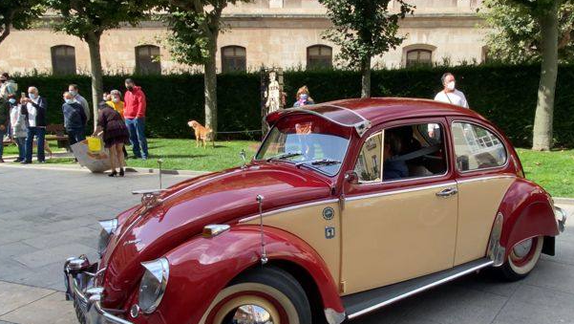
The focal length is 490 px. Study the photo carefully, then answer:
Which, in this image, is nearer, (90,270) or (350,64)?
(90,270)

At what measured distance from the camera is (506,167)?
417 cm

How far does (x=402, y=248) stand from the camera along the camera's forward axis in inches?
135

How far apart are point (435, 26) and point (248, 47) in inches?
379

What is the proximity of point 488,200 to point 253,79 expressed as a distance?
14.8m

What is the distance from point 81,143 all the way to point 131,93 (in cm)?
283

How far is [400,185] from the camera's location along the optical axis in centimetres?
343

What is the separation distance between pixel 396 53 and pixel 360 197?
23.0 metres

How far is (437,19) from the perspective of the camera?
78.5 feet

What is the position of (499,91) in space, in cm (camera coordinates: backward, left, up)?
(-1478, -664, 220)

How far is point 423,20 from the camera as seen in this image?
2400 centimetres

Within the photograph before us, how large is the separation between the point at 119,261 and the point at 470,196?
2616mm

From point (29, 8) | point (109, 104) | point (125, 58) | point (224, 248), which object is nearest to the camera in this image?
point (224, 248)

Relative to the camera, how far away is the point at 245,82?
59.7 ft

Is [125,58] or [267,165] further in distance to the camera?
[125,58]

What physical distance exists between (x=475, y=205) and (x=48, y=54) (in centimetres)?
2909

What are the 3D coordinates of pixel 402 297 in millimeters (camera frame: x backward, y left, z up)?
(-3288, -806, -943)

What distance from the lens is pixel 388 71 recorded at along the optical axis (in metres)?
16.2

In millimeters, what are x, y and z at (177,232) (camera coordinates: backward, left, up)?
(-2845, 625, -410)

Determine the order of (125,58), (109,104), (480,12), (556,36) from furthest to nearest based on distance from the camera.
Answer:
(125,58)
(480,12)
(556,36)
(109,104)

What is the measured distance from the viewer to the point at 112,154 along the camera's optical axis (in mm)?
10385

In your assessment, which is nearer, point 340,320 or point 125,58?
point 340,320

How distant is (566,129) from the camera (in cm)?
1390
